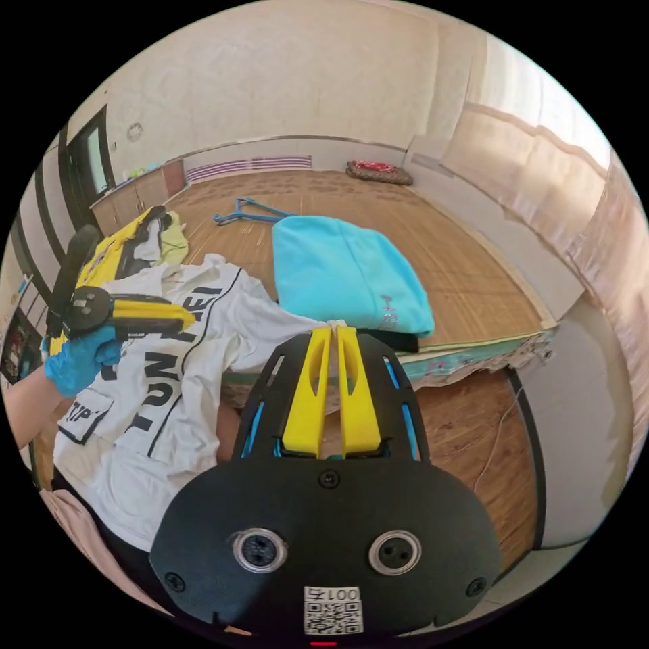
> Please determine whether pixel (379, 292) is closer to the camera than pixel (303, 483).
No
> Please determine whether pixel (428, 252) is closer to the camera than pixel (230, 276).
No
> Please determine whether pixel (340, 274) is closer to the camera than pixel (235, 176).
Yes
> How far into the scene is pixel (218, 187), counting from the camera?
116.7 centimetres
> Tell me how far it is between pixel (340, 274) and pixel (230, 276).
29.9 centimetres
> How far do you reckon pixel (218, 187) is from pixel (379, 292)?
172.4 centimetres
